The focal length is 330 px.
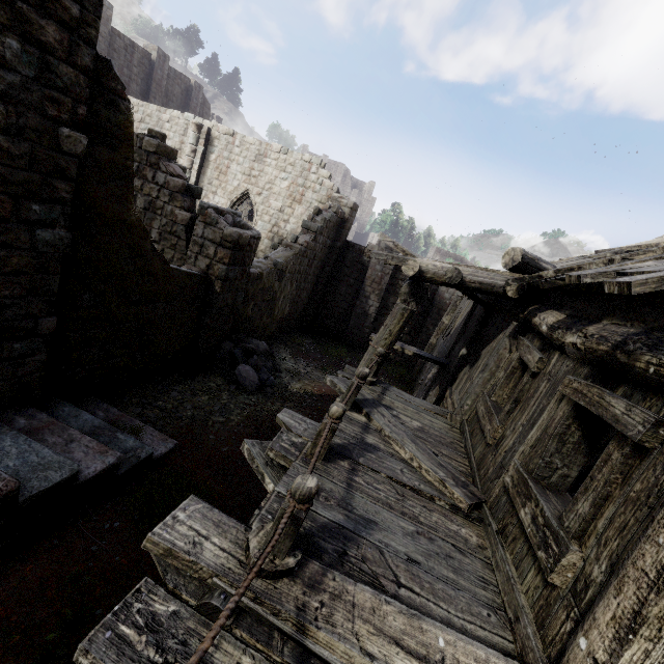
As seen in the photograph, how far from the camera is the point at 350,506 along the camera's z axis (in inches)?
137

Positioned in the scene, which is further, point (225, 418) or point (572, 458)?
point (225, 418)

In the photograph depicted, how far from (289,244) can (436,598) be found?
1354 cm

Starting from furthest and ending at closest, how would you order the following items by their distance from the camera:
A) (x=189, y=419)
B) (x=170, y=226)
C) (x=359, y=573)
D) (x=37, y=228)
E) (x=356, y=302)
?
(x=356, y=302) → (x=170, y=226) → (x=189, y=419) → (x=37, y=228) → (x=359, y=573)

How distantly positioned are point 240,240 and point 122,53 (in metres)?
25.0

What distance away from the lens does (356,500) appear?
3.60 m

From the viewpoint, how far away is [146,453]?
5.88 meters

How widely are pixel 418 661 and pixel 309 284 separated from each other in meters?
16.3

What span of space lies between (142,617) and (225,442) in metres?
5.57

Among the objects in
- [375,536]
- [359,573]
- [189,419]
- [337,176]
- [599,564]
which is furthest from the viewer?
[337,176]

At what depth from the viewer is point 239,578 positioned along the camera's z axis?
240 centimetres

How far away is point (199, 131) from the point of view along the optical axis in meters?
19.1

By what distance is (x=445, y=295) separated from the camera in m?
19.1

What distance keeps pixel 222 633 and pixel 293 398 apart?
28.1ft

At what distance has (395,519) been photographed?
139 inches

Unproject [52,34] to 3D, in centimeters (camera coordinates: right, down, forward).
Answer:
(-343, -364, 407)

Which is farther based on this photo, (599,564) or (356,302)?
(356,302)

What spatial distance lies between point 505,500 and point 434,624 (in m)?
1.79

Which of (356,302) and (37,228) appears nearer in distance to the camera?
(37,228)

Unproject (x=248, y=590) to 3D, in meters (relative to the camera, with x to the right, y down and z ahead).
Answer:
(-0.59, 1.82, 2.34)

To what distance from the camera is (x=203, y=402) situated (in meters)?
8.73

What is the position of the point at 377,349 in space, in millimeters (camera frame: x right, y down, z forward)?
(931, 353, 6852)

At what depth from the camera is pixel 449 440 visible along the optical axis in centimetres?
576
